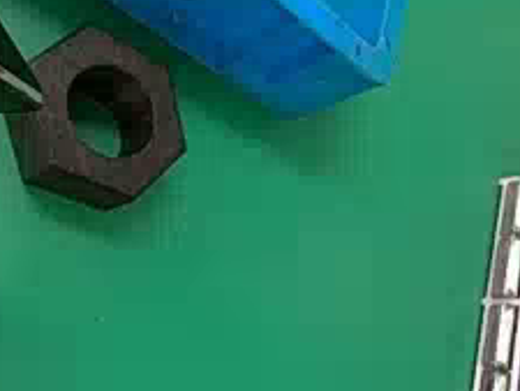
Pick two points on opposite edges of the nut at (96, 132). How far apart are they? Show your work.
Physical size ≈ 9.2 cm
Opposite edges: (67, 196), (134, 49)
Size in the image = √((134 − 67)² + (196 − 49)²) = 162 px
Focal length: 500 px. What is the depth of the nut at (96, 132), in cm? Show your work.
Distance = focal length × physical size ÷ size in the image = 500 × 9.2 ÷ 162 = 28.4 cm
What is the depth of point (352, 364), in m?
0.46
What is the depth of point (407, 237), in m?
0.52
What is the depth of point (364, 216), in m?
0.48
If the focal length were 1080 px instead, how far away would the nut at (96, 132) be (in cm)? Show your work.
Distance = focal length × physical size ÷ size in the image = 1080 × 9.2 ÷ 162 = 61.3 cm
